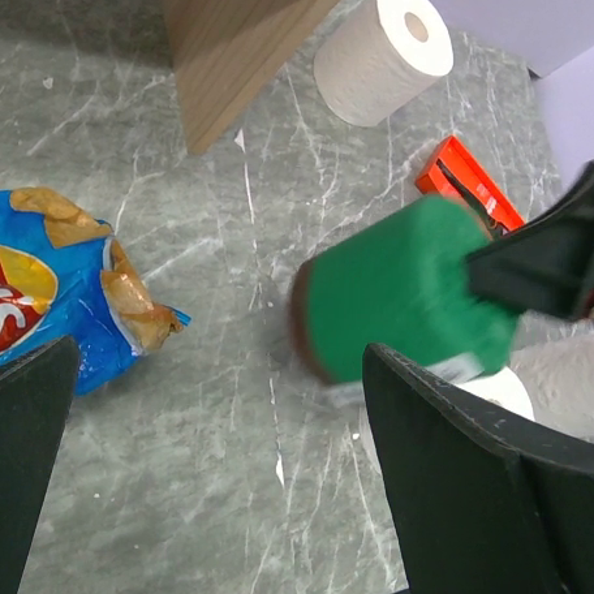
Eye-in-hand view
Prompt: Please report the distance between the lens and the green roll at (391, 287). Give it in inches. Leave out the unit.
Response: 11.3

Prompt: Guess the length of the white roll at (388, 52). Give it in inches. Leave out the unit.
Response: 5.7

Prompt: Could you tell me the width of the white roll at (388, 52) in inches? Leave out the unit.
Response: 4.1

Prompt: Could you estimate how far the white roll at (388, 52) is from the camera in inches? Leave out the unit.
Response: 19.4

